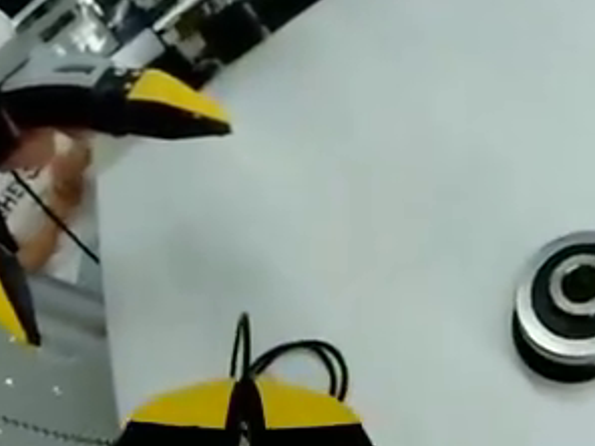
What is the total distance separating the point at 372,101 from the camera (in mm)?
268

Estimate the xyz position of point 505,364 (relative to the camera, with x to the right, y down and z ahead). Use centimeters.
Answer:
(6.5, 4.5, 11.6)

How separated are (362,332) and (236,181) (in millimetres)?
166

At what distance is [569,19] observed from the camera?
21.0 cm

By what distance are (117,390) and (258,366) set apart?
0.088 m

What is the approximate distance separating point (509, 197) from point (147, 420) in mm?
149

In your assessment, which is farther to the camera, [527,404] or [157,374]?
[157,374]

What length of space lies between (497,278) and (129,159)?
438mm

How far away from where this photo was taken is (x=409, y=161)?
8.21 inches

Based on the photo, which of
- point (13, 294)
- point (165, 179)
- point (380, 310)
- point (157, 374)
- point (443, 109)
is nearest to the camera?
point (13, 294)

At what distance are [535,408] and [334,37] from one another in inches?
15.03

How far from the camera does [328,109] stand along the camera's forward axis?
0.292 metres

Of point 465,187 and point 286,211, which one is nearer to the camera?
point 465,187

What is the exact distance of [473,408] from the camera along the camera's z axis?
0.369 ft

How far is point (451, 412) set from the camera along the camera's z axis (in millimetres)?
115

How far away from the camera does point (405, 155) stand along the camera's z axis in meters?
0.213

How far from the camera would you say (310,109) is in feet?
1.009

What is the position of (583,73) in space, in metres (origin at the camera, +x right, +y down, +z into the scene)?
(0.152, -0.070, 0.175)

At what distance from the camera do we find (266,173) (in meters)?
0.274

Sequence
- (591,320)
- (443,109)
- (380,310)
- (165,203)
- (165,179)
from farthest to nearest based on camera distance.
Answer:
(165,179) > (165,203) > (443,109) > (380,310) > (591,320)

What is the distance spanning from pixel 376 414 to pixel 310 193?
0.133 meters

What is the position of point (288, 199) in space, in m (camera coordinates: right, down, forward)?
(-0.005, -0.013, 0.241)
